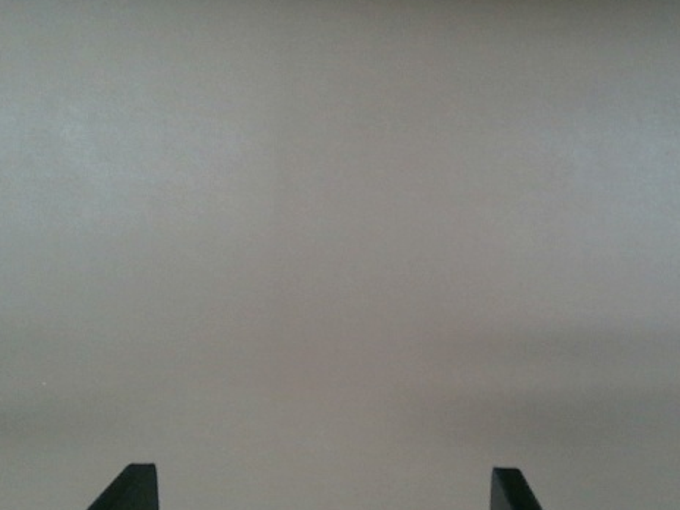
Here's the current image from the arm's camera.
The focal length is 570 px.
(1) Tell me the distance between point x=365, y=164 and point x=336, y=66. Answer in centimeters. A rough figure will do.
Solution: Around 10 centimeters.
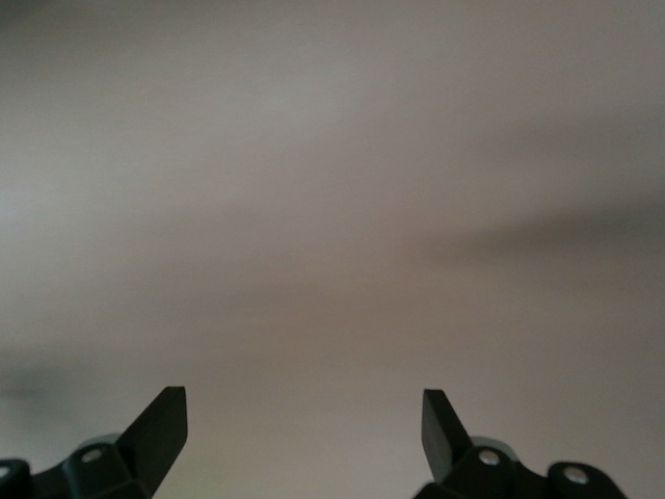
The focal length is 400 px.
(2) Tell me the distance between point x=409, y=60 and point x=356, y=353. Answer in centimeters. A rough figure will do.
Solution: Around 32 centimeters.
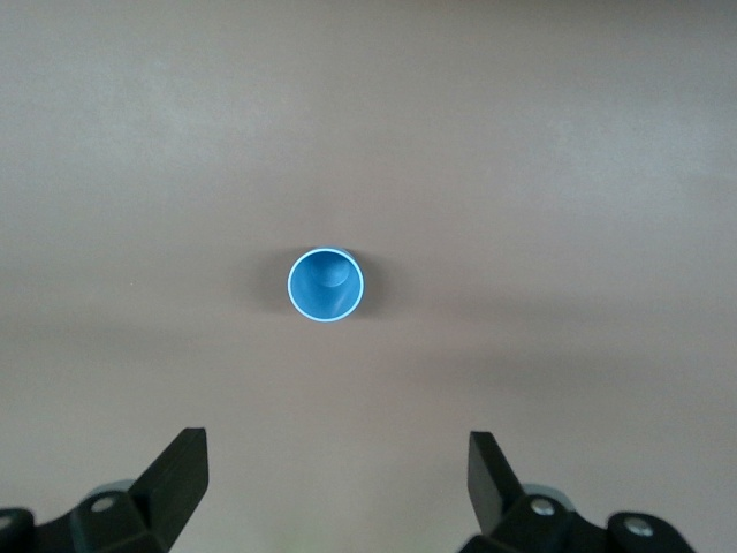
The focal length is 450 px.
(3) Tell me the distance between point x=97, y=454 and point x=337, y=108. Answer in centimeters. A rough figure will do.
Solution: Around 56 centimeters.
